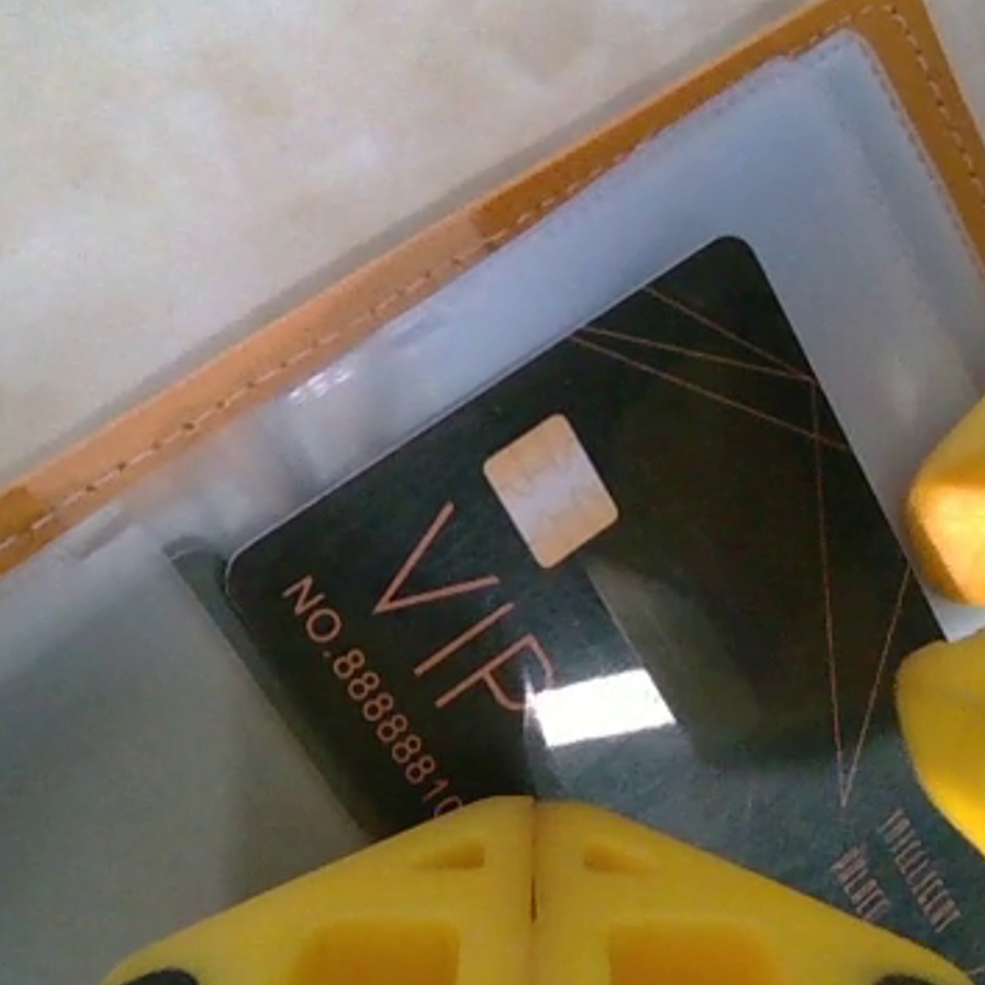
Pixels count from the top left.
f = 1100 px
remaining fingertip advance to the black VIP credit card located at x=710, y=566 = 1.6 cm
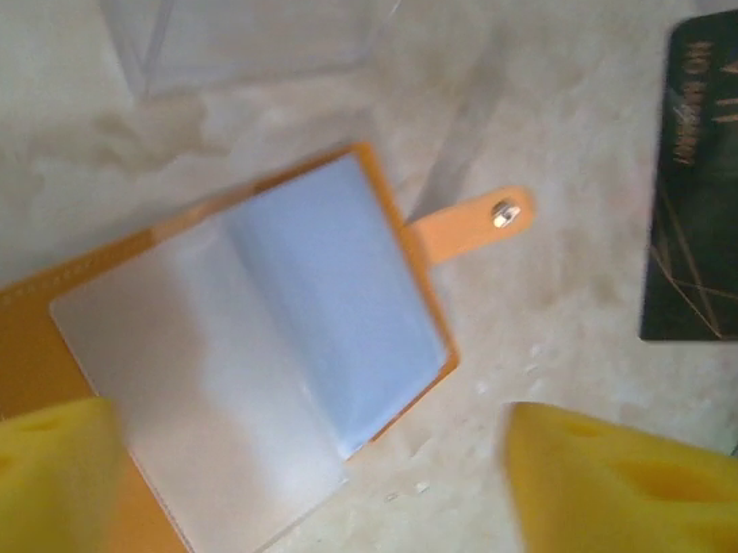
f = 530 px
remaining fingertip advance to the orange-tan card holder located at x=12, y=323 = 4.2 cm
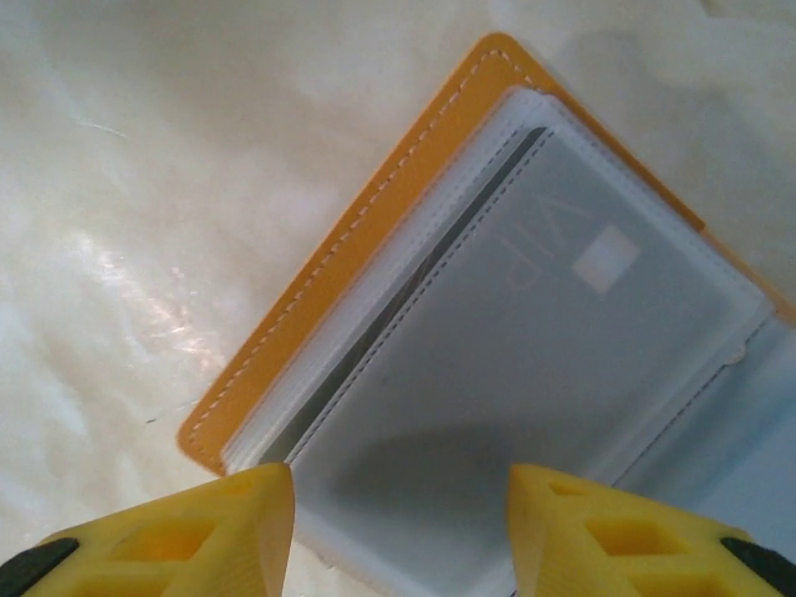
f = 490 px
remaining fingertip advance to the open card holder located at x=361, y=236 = 2.4 cm
